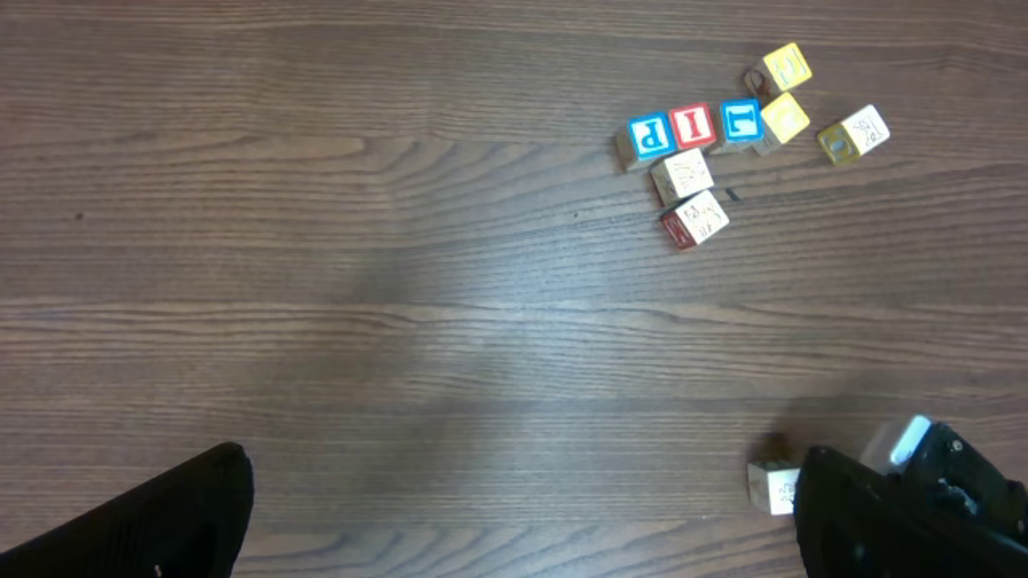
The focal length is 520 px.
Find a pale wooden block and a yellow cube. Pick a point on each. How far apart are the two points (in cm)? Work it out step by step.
Pale wooden block: at (680, 175), depth ≈ 37.6 cm
Yellow cube: at (783, 114), depth ≈ 38.7 cm
Gap in the image plane ≈ 9.4 cm
Depth gap = 38.7 - 37.6 = 1.1 cm
Straight-line distance = sqrt(gap in the image plane^2 + depth gap^2) = sqrt(9.4^2 + 1.1^2) = 9.5 cm
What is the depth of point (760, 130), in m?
0.384
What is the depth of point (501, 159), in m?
0.395
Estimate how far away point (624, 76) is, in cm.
40.9
